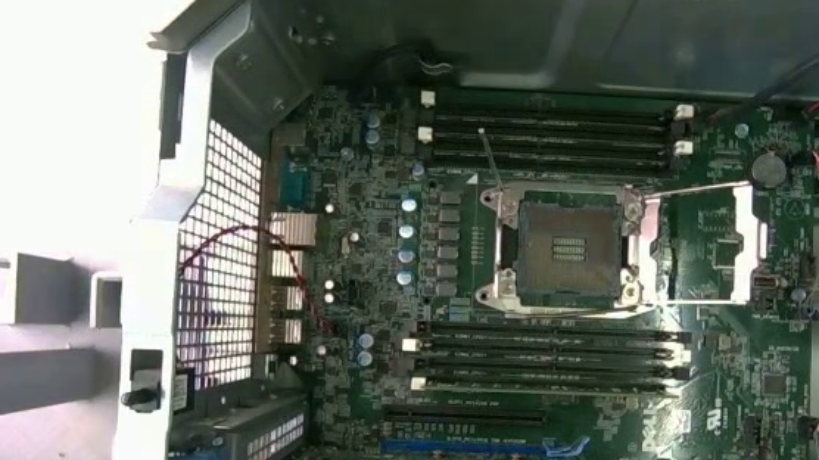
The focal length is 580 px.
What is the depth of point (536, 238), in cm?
33.0
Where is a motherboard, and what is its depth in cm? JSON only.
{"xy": [561, 282], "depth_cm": 33.0}
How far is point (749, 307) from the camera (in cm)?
33.4
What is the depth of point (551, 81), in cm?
32.6
